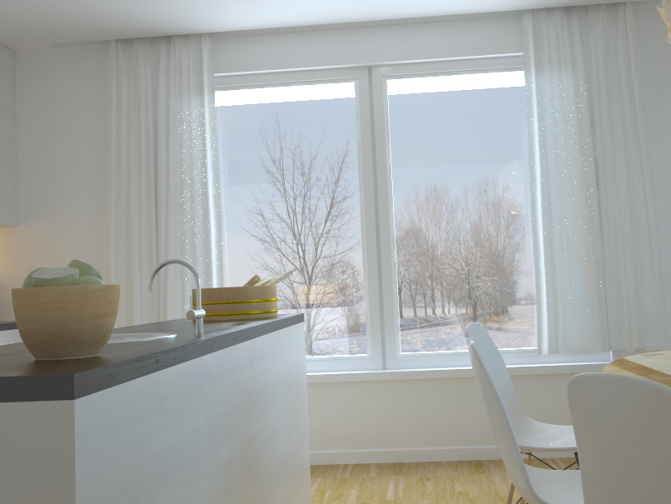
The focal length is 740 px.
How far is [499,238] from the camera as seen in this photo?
4567 millimetres

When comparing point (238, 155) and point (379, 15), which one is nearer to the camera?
point (379, 15)

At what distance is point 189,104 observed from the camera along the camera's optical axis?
4643mm

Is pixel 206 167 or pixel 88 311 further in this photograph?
pixel 206 167

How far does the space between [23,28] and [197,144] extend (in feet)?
4.03

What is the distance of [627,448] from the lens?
1.21 m

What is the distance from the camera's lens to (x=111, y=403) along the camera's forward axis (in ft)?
4.26

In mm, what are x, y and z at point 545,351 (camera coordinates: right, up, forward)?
(1238, -582, 4328)

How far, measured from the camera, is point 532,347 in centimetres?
452

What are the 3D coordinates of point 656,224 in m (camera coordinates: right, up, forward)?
(1.90, 0.16, 4.31)

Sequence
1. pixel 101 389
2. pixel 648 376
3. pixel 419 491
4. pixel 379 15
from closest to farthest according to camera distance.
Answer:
pixel 101 389, pixel 648 376, pixel 419 491, pixel 379 15

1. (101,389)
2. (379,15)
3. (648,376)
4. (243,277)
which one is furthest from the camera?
(243,277)

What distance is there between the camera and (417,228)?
462cm

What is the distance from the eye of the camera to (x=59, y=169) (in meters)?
4.79

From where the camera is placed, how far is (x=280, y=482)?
2.79 m

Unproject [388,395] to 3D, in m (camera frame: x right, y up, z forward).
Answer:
(0.32, -0.87, 4.51)

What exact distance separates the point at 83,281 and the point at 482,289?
3.39 m

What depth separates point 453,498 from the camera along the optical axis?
12.1 ft

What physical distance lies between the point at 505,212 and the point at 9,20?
125 inches

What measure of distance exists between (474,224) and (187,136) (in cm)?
189

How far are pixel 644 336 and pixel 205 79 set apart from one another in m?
3.09

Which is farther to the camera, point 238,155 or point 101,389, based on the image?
point 238,155

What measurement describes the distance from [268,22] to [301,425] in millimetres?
2481
